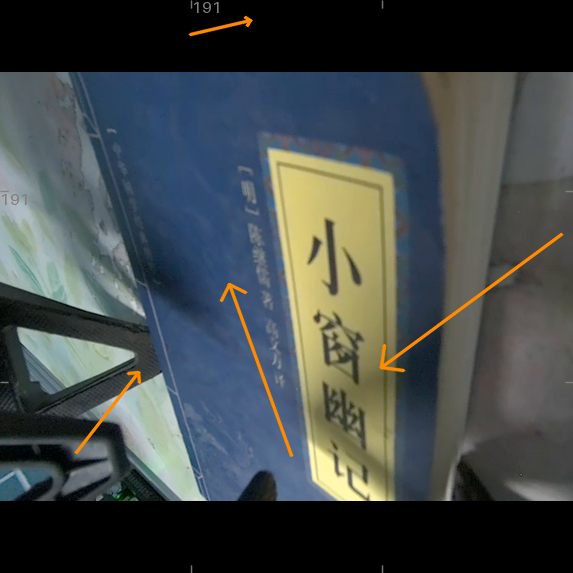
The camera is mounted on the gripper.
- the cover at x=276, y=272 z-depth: 82 millimeters.
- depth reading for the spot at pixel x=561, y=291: 56 millimeters.
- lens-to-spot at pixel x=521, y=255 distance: 58 millimeters.
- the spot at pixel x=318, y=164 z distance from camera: 62 millimeters.
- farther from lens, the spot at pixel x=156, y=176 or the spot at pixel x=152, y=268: The spot at pixel x=152, y=268.
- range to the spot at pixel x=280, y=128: 66 millimeters.
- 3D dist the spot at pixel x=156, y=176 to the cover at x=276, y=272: 46 millimeters.
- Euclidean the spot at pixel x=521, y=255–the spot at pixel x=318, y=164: 38 millimeters.
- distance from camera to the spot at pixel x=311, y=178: 64 millimeters.
